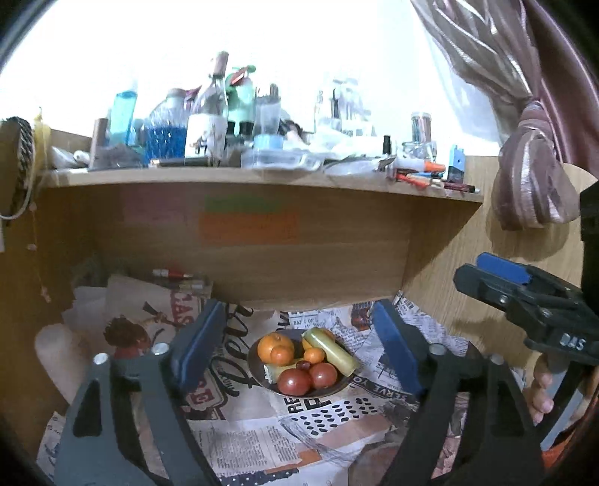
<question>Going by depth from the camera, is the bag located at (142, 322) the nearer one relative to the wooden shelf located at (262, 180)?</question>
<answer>no</answer>
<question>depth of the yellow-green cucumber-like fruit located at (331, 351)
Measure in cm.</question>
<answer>approximately 35.5 cm</answer>
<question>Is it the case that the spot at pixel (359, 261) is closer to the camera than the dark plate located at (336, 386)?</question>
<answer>no</answer>
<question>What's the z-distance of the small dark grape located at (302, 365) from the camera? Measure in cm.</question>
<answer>approximately 32.5 cm</answer>
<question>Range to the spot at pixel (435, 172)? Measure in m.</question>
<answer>approximately 0.340 m</answer>
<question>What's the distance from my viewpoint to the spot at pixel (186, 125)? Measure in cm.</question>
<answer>approximately 23.7 cm</answer>
